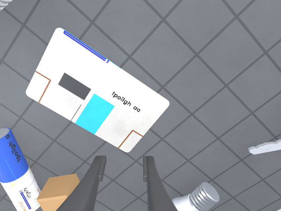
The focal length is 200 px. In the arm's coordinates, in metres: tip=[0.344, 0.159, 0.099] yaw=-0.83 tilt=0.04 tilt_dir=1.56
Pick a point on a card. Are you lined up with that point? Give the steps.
Card: at (94, 92)
Spot straight below the gripper: (126, 144)
Offset right in the image ≈ -0.021 m
Offset up in the image ≈ 0.042 m
Image right, in the arm's axes = (cos(yaw), sin(yaw)) = (cos(-0.83), sin(-0.83)) = (0.675, -0.738)
Image up, in the arm's axes = (-sin(yaw), cos(yaw)) = (0.738, 0.675)
Move = offset right · image right + offset up · image up = -0.021 · (0.675, -0.738) + 0.042 · (0.738, 0.675) = (0.017, 0.044) m
Target = tip + move = (0.344, 0.159) + (0.017, 0.044) = (0.361, 0.203) m
Length of the move = √(0.017² + 0.044²) = 0.047 m
Lined up (within 0.02 m)? 0.047 ≥ 0.02, so no
